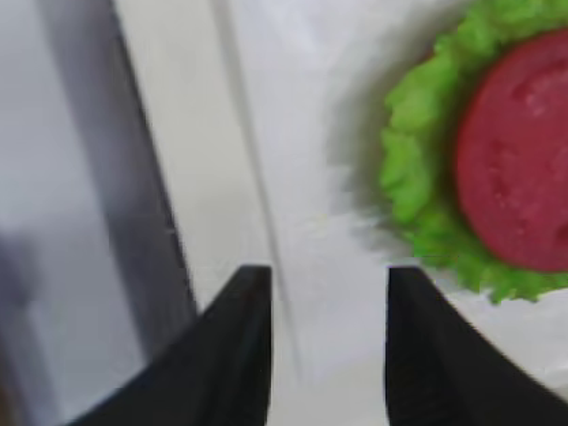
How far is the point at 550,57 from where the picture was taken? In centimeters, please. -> The z-distance from the camera to the point at 550,57 is 20.4 cm.
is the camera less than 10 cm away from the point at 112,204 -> no
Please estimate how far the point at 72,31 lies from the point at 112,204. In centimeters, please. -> In the real scene, the point at 72,31 and the point at 112,204 are separated by 5.7 cm, point to point.
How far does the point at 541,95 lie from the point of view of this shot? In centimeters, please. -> From the lens, the point at 541,95 is about 20.8 cm away.
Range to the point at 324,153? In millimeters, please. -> From where the picture was taken, the point at 324,153 is about 231 mm away.
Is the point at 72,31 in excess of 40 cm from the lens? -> no
